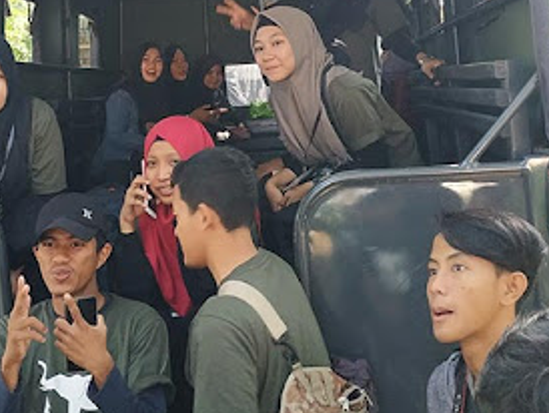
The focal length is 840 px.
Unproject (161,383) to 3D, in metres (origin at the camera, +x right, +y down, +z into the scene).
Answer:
(-0.38, 0.59, 2.86)

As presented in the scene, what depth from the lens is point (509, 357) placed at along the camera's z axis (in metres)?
1.51

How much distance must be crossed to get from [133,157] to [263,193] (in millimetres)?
1639

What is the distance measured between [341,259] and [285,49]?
1.27 m

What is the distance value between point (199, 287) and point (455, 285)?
1.87 meters

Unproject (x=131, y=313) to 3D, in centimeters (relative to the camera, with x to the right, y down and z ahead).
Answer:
(-51, 37, 300)

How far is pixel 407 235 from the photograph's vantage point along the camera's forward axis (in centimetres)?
320

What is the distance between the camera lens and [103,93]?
9196 millimetres

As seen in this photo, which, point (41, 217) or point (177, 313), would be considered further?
point (177, 313)

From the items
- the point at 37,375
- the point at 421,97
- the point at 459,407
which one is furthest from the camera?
the point at 421,97

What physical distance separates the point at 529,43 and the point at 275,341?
200 cm

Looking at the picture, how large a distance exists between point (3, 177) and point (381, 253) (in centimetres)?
197

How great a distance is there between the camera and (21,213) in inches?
161

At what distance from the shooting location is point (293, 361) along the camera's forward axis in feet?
8.52

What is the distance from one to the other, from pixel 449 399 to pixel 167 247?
1.83m

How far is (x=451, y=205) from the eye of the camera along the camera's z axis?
3.19m

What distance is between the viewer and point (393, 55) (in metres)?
6.59

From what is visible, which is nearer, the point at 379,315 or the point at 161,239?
the point at 379,315

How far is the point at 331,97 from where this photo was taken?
161 inches

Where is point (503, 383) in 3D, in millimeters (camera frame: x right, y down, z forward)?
(390, 299, 1492)

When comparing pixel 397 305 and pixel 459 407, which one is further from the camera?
pixel 397 305

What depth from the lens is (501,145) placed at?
4022mm

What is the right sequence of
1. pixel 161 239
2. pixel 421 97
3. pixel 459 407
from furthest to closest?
1. pixel 421 97
2. pixel 161 239
3. pixel 459 407
